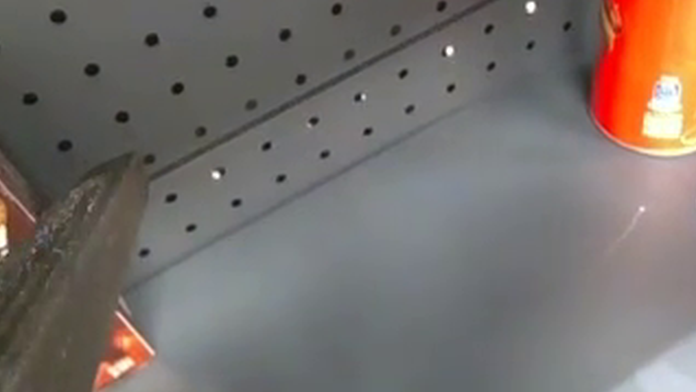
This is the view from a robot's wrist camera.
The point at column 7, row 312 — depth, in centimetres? Depth: 8.8 cm.
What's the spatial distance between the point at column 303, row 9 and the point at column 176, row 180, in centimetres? Approximately 9.3 cm.
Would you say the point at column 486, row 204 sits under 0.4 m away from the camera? yes
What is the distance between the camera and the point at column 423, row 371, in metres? 0.290 m from the camera.
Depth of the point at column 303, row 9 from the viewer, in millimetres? Around 298 mm.
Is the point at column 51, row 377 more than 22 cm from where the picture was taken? no
